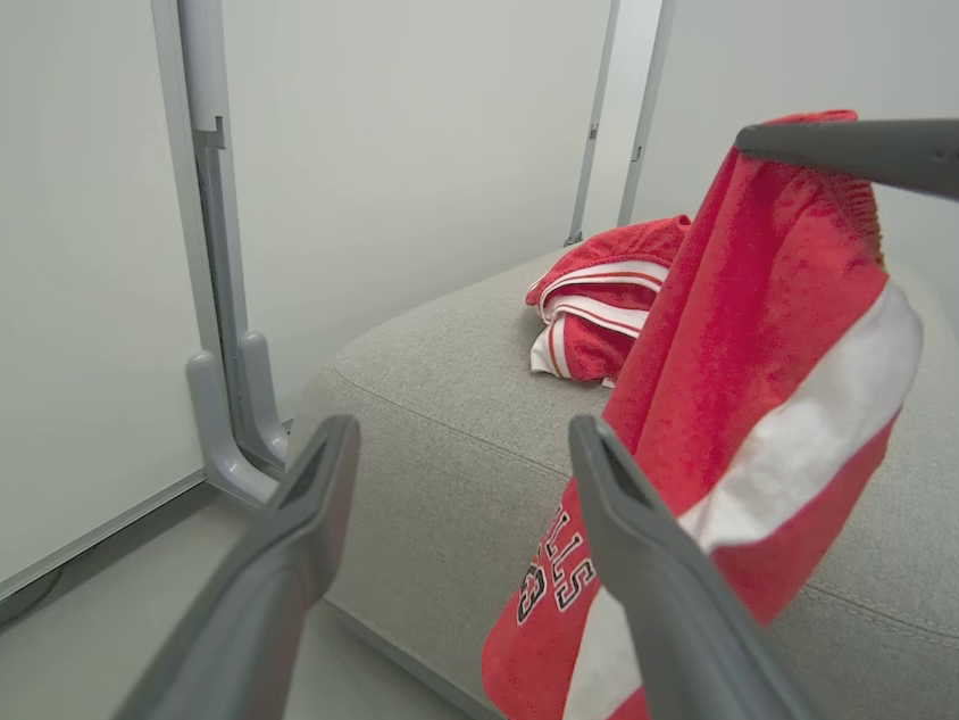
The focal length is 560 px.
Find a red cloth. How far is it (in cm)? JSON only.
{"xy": [595, 291], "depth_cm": 41.5}
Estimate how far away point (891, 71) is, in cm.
100.5
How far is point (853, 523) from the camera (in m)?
0.313
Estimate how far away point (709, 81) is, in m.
1.203
